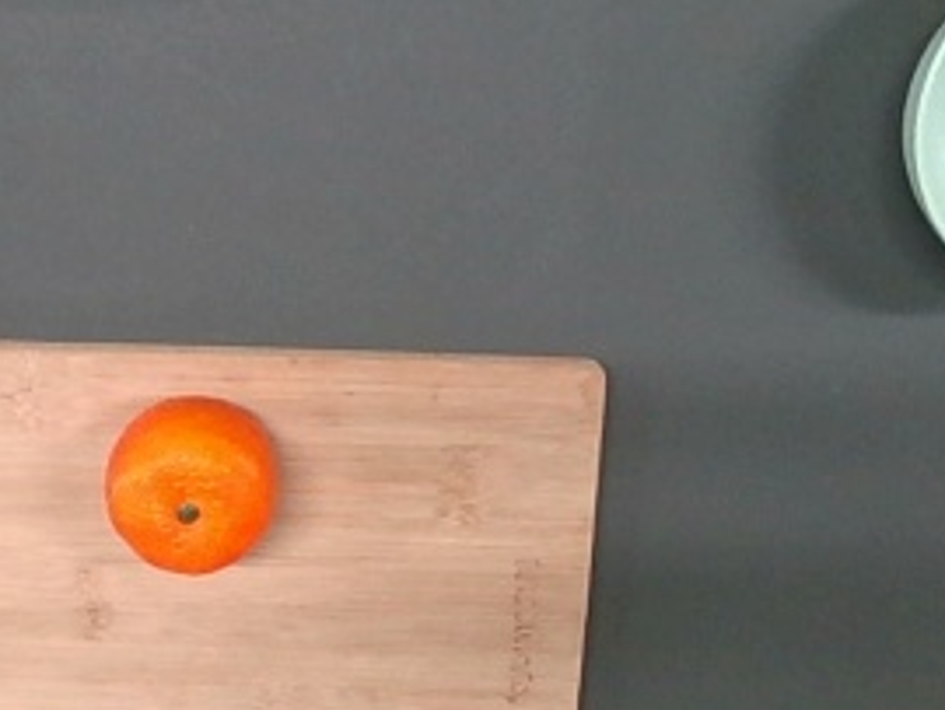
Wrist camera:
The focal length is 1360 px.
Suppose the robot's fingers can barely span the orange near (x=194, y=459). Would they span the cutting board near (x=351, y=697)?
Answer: no
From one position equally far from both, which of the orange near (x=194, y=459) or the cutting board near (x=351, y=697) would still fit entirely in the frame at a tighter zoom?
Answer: the orange
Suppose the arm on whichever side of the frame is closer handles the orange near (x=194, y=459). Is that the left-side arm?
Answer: yes
